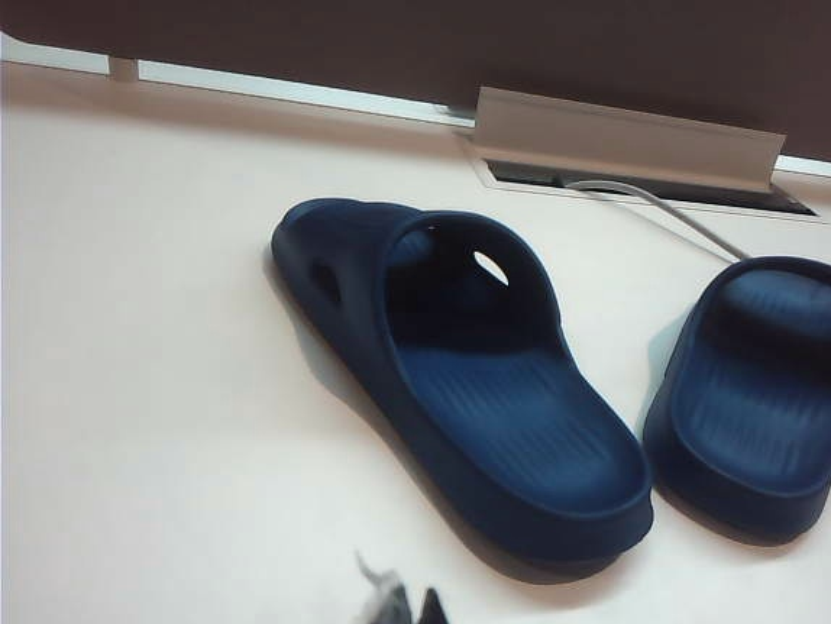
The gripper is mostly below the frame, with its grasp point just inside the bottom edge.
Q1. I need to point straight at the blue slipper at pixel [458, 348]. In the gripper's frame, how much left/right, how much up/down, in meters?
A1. Left 0.002 m, down 0.081 m.

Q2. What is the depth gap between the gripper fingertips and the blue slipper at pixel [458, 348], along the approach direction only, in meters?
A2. Roughly 0.226 m.

